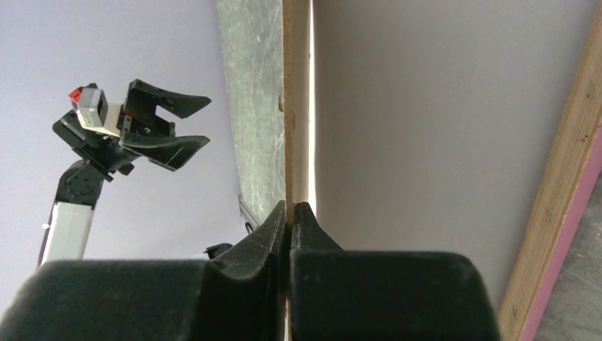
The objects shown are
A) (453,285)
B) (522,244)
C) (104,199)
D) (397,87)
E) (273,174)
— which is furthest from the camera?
(104,199)

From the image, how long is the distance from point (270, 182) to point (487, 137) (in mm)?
499

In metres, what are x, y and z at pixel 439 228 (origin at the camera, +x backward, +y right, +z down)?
(-0.259, 0.112, 0.050)

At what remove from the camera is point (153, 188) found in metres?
0.861

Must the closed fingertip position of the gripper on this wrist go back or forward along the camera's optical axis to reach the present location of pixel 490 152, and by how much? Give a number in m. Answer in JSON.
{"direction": "forward", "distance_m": 0.057}

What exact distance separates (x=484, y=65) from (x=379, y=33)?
0.108 metres

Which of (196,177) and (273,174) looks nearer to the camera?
(273,174)

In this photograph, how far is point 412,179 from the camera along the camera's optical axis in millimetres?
278

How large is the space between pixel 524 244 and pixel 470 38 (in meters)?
0.139

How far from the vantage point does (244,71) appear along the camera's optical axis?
0.676 meters

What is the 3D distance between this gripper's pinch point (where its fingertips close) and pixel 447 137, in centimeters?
14.8

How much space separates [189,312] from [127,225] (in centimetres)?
97.2

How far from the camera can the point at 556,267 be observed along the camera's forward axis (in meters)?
0.181

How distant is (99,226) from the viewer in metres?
0.827

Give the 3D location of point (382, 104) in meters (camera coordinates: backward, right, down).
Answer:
(-0.291, 0.072, -0.061)

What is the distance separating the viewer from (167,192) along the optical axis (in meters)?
0.881

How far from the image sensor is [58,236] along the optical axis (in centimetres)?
51.2

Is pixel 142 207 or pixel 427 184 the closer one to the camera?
pixel 427 184

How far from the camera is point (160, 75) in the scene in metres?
0.801

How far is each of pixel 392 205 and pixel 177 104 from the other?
1.337ft

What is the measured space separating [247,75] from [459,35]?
51.9 cm

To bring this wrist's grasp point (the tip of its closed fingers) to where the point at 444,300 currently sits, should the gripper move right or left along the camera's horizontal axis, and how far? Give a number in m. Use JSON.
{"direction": "right", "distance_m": 0.019}

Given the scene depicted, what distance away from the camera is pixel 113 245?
0.855 metres

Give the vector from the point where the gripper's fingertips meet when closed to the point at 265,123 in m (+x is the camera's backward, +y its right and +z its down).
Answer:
(-0.469, -0.077, -0.109)

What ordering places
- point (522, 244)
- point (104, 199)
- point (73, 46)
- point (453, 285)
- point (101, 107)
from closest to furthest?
1. point (453, 285)
2. point (522, 244)
3. point (101, 107)
4. point (73, 46)
5. point (104, 199)

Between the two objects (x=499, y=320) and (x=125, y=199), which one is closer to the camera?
(x=499, y=320)

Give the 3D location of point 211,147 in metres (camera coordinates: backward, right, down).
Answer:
(-0.903, -0.278, -0.064)
